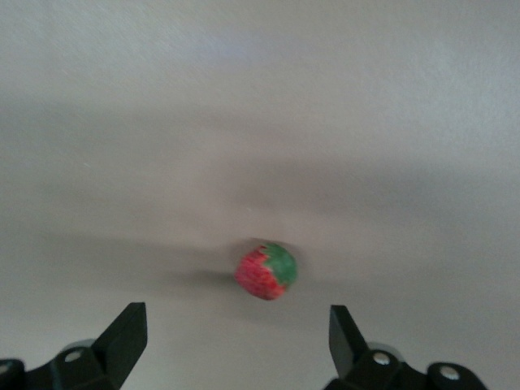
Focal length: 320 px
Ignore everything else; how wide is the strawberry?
3.1 centimetres.
